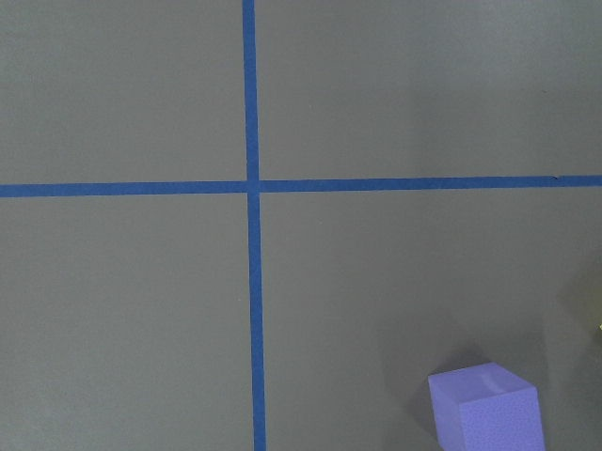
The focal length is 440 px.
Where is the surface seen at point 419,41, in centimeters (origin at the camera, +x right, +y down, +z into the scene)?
(10.2, -15.9, 37.4)

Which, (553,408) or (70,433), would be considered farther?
(553,408)

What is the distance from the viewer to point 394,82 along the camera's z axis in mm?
372

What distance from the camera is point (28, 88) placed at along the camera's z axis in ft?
1.137

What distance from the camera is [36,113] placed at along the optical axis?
34.7 cm

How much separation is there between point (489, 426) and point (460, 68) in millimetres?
289

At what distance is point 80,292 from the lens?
1.149 feet

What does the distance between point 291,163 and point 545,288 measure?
249 millimetres

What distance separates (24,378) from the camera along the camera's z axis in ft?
1.137

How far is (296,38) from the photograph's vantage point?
1.196 feet

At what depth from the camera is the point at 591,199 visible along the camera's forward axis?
0.388 m

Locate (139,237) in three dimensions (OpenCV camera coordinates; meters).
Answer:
(-0.131, 0.008, 0.354)

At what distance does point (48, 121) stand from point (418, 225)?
0.314 m

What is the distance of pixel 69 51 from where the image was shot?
34.9 centimetres

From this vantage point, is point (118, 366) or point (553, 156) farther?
point (553, 156)

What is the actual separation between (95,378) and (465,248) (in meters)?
0.326

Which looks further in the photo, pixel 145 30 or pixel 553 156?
pixel 553 156

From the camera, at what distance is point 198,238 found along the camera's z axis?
0.358m

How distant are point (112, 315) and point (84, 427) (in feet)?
0.308

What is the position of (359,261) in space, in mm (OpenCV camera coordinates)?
(50, 29, 370)

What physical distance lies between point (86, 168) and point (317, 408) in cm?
27.4
